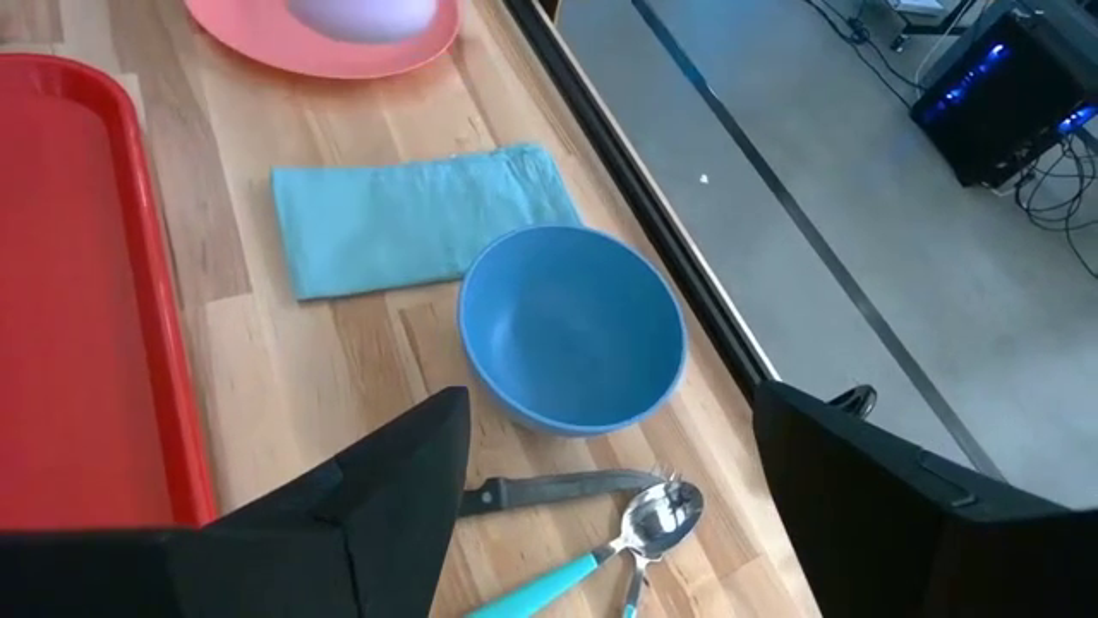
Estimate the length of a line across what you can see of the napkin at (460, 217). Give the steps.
Actual size ≈ 23.2 cm
Edge pixels: (281, 235), (573, 206)
Size in pixels = √((573 − 281)² + (235 − 206)²) = 293 px
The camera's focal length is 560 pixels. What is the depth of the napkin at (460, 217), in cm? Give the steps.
Distance = focal length × actual size / size in pixels = 560 × 23.2 / 293 = 44.3 cm
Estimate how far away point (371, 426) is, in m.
0.355
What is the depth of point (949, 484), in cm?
6.5
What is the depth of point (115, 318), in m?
0.342
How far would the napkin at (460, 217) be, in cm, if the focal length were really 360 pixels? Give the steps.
Distance = focal length × actual size / size in pixels = 360 × 23.2 / 293 = 28.5 cm
